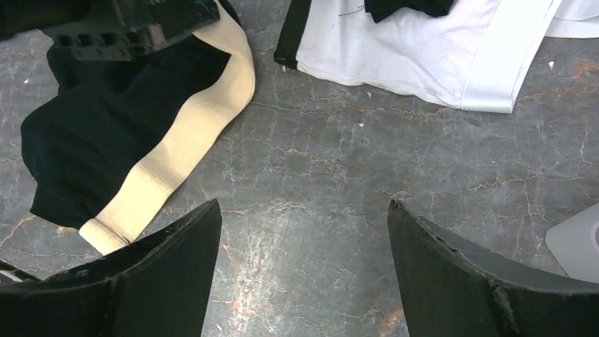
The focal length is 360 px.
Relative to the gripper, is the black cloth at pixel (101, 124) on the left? yes
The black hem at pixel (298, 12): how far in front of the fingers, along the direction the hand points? Something like 198 mm.
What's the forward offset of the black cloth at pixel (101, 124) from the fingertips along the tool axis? 120 mm or so.
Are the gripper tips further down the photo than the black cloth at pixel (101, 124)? Yes.
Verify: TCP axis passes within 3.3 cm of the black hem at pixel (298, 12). yes
